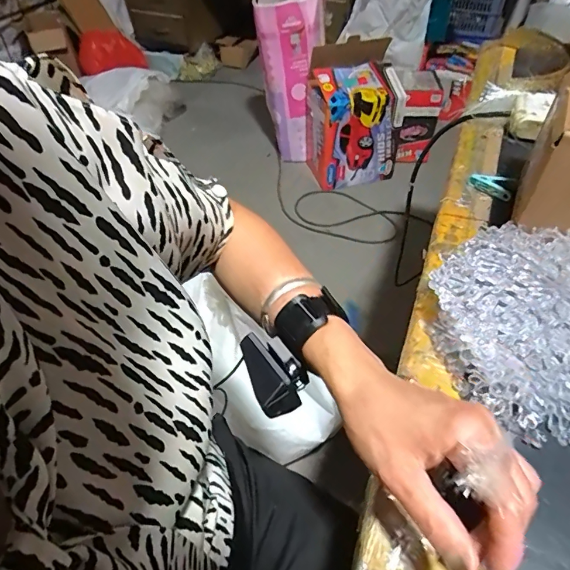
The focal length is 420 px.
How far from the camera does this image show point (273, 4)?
1.517 meters

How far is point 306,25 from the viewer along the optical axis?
1.551 m

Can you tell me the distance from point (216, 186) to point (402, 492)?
0.896 ft

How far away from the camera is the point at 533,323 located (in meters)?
0.311

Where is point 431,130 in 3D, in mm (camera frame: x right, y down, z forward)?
(616, -650, 1792)

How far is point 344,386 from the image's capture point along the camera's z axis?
0.884ft

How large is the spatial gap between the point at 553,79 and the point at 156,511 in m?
0.789

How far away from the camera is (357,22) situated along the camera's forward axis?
174.1cm

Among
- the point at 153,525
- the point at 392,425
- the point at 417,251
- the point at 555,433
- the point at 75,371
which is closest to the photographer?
the point at 75,371

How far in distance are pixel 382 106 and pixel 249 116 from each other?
0.929 m

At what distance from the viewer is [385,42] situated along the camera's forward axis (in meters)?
1.584

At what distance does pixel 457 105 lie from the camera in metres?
2.005

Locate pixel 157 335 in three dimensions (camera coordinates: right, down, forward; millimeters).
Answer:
(-74, 30, 248)

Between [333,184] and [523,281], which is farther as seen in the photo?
[333,184]

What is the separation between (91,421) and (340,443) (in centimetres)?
109.9

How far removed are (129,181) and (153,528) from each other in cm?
19.2

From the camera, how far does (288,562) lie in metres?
0.375

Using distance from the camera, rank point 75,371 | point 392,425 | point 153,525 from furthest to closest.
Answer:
point 392,425 → point 153,525 → point 75,371

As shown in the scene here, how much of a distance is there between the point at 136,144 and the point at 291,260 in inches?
6.12

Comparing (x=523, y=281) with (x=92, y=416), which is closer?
(x=92, y=416)

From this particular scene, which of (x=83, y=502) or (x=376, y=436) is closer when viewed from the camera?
(x=83, y=502)

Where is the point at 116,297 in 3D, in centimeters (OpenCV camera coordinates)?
(-9.2, 0.7, 23.1)

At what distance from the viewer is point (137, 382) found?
0.218m
